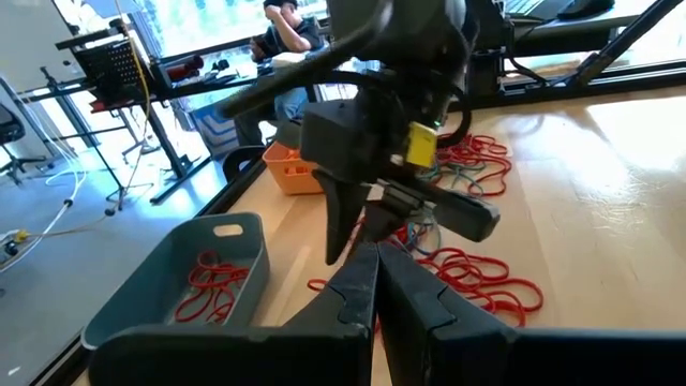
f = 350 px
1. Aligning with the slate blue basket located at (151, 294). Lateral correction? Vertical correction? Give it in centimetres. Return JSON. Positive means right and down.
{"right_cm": -19.2, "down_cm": 14.0}
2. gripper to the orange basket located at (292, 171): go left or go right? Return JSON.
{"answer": "left"}
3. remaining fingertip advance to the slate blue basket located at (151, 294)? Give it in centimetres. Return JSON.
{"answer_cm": 17.4}
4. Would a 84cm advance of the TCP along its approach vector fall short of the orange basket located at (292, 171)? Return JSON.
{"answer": false}
